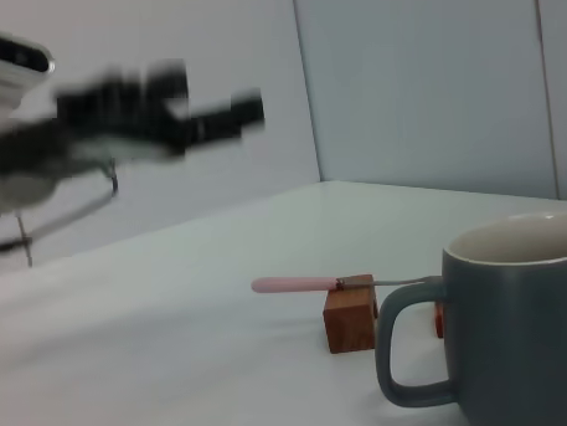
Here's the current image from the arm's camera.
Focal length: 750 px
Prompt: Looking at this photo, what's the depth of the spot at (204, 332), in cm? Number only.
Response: 55.6

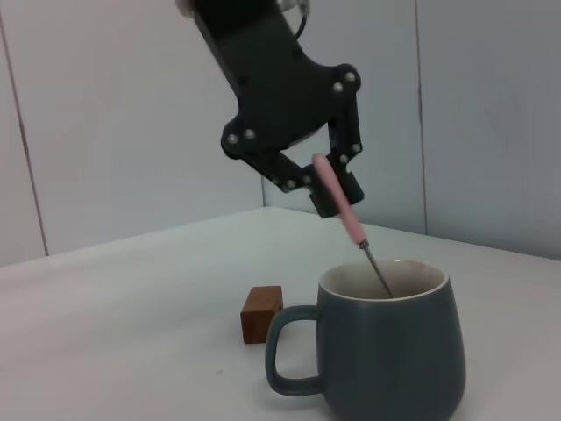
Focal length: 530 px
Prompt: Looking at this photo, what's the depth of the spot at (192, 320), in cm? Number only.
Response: 52.5

